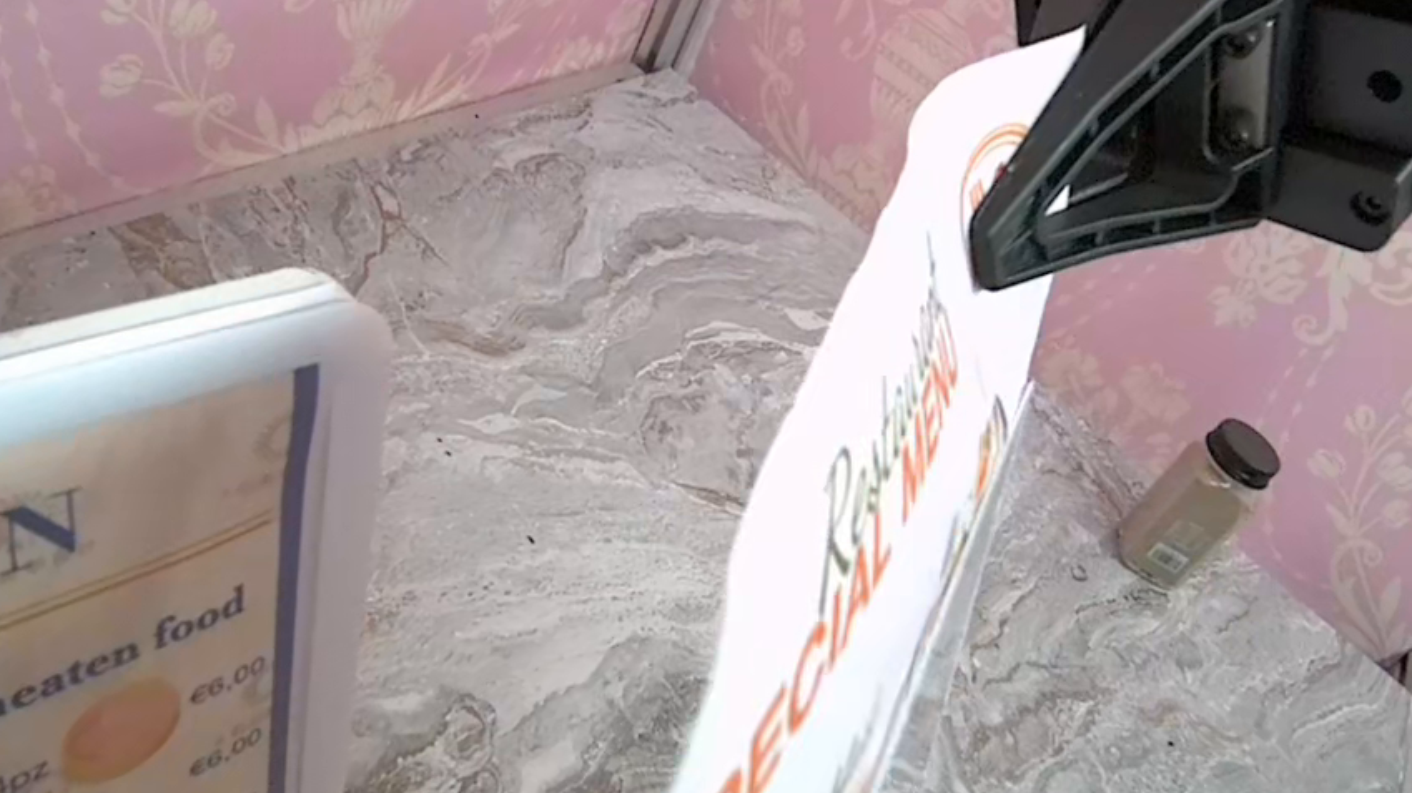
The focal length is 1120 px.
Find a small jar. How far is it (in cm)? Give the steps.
Location: (1213, 482)
Opposite edges: (1136, 572), (1258, 434)
Size in the image = √((1258 − 1136)² + (572 − 434)²) = 184 px
Physical size ≈ 11.4 cm
Depth = focal length × physical size / size in the image = 1120 × 11.4 / 184 = 69.4 cm
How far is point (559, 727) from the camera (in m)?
0.48
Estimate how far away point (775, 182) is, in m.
0.89
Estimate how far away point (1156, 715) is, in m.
0.65
